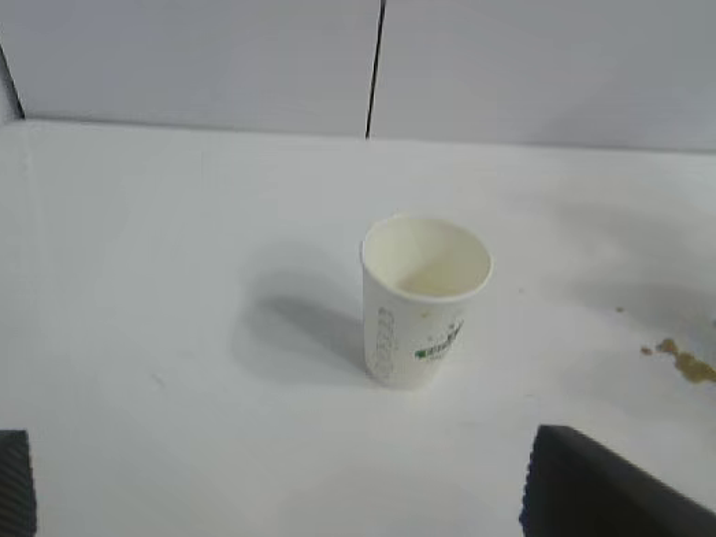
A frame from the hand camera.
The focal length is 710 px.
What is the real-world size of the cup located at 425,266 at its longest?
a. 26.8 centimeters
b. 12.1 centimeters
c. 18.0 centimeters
b

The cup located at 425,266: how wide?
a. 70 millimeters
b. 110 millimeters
a

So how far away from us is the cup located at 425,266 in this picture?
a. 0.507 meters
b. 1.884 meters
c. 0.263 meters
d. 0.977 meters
a

